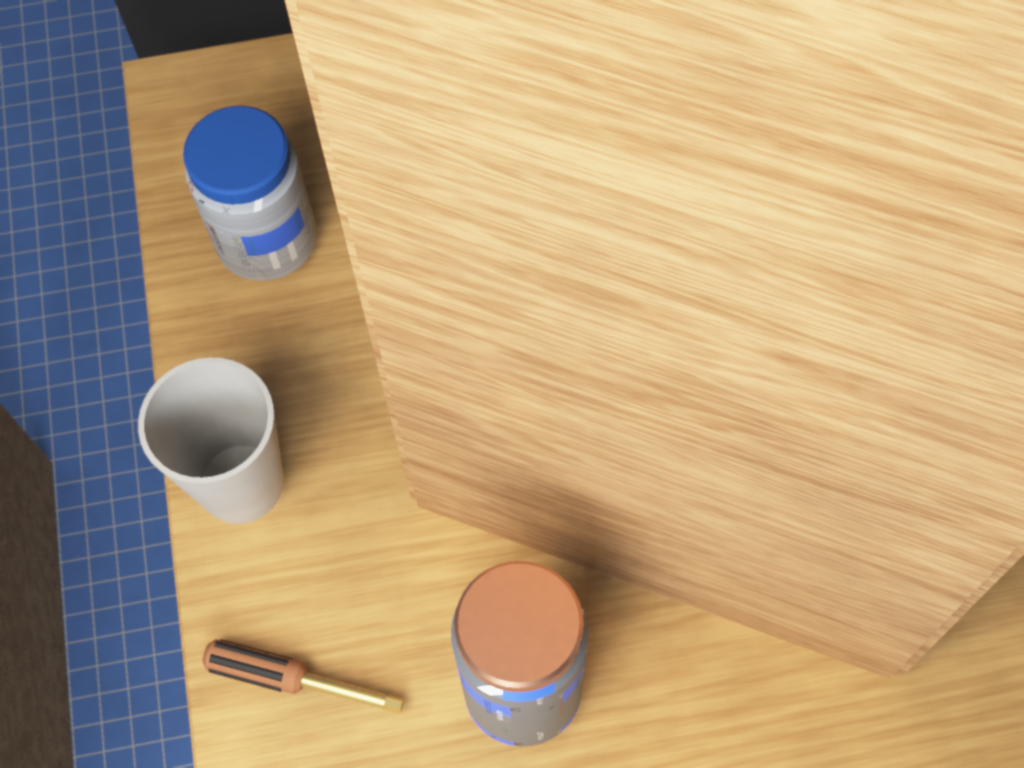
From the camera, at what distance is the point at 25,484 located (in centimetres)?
151.7

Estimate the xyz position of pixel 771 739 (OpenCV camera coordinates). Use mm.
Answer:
(144, 198, 830)

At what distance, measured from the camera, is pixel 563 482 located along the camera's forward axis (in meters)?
0.753

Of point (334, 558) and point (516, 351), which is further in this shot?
point (334, 558)

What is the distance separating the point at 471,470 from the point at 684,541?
11.8 cm

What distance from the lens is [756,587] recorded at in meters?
0.787

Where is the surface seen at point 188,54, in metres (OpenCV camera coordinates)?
(-0.221, -0.225, 1.023)

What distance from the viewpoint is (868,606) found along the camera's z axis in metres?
0.748

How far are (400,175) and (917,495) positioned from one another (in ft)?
0.815

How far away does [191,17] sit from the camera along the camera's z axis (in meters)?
1.134

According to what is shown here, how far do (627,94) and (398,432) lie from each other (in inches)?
15.24

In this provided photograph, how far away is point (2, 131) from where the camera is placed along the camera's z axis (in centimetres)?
181.0

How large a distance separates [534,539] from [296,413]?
0.560 feet

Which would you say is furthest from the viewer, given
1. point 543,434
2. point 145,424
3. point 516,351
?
point 145,424

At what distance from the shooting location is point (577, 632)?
0.706 metres

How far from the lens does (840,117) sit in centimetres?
40.5

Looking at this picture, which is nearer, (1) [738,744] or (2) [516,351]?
(2) [516,351]
